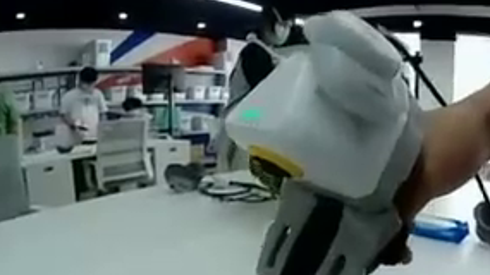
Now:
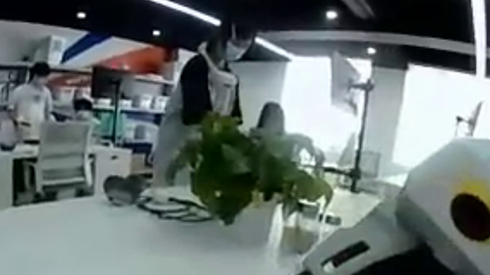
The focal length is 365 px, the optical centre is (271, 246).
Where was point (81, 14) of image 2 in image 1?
[123, 15]
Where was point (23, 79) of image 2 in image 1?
[73, 84]
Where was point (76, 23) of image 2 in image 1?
[119, 24]
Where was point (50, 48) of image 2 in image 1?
[97, 51]
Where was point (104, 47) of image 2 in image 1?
[150, 44]
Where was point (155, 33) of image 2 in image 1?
[200, 25]
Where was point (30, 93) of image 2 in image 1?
[79, 97]
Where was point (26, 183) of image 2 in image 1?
[88, 181]
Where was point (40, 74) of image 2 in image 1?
[88, 78]
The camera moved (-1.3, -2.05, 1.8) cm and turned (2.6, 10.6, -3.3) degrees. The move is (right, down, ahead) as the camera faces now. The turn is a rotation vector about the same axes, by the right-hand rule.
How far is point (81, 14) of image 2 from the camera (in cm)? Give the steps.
In image 1: (123, 15)
Lens distortion: too large to triangulate
Depth by eye ≈ 417.6 cm
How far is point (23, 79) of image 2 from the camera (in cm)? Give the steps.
In image 1: (73, 84)
Lens distortion: too large to triangulate
Depth by eye ≈ 398.5 cm
